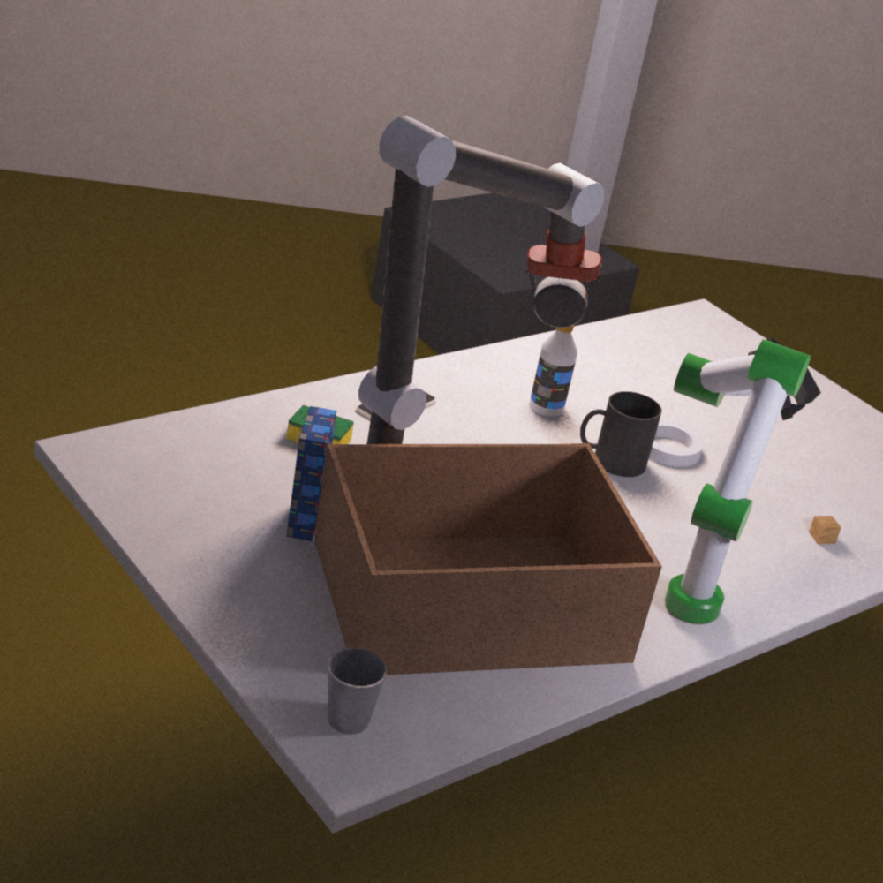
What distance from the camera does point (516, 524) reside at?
2.27 meters

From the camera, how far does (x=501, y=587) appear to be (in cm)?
193.2

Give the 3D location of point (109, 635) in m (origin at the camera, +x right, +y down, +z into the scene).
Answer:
(-0.674, 0.394, 3.017)

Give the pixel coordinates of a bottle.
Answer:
[554,373]

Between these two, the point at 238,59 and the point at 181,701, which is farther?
the point at 238,59

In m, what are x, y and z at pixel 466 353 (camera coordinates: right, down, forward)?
(0.047, -0.164, 2.762)

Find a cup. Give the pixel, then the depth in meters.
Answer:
(353, 688), 1.807 meters

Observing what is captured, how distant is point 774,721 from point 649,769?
13.70 inches

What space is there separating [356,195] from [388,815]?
2709 mm

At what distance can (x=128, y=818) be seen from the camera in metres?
2.62

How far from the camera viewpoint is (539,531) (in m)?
2.28

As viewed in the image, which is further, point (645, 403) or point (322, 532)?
point (645, 403)

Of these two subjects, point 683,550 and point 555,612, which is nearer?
point 555,612

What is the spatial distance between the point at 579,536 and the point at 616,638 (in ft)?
0.79

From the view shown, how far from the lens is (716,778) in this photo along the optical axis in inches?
116.01

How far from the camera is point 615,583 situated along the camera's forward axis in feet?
6.49

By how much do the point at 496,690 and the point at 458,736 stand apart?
0.11 meters

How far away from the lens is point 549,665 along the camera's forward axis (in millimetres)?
2033

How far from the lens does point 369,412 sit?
8.238ft
